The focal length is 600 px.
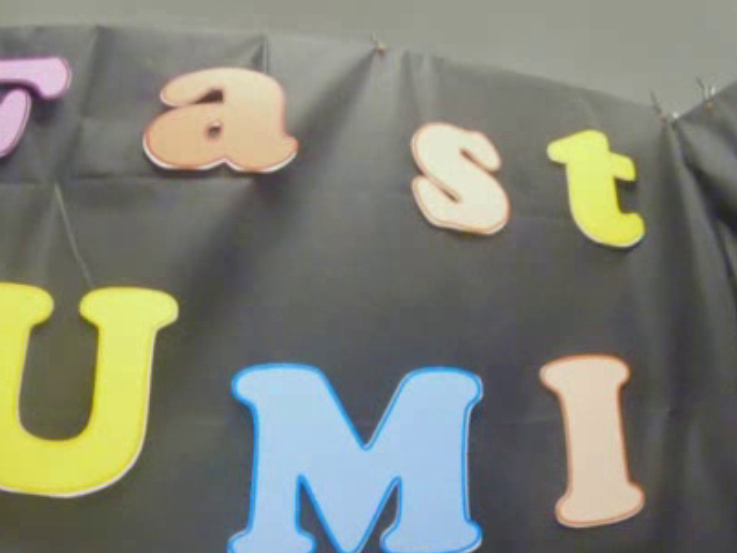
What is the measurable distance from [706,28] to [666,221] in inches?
67.50

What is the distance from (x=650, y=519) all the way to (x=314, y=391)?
609 mm

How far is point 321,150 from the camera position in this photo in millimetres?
947

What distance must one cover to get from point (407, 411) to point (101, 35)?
3.101 ft

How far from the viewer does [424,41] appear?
231.9 centimetres

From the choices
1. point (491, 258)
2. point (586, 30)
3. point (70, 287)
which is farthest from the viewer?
point (586, 30)

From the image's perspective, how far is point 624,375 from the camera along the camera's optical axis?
36.07 inches

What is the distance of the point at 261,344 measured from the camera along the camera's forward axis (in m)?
0.785

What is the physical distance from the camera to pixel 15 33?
2.946 feet

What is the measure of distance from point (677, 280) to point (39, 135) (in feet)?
3.893

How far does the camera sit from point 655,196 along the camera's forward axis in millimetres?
1126

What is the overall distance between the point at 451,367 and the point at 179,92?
68.3 cm

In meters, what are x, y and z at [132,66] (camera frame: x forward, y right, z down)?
(0.937, -0.410, -0.445)

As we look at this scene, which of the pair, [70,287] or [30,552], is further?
[70,287]

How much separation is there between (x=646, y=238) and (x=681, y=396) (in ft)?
1.156

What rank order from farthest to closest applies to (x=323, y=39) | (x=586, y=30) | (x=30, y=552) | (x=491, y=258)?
1. (x=586, y=30)
2. (x=323, y=39)
3. (x=491, y=258)
4. (x=30, y=552)

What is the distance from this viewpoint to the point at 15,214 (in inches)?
30.08

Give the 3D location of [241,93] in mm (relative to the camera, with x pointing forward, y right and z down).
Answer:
(954, -209, -364)

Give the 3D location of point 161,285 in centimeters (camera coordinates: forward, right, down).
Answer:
(78.0, -28.8, 1.1)

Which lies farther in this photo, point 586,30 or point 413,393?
point 586,30

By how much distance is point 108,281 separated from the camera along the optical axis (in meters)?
0.761

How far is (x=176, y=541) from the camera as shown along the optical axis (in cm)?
63.9

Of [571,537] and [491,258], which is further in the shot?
[491,258]
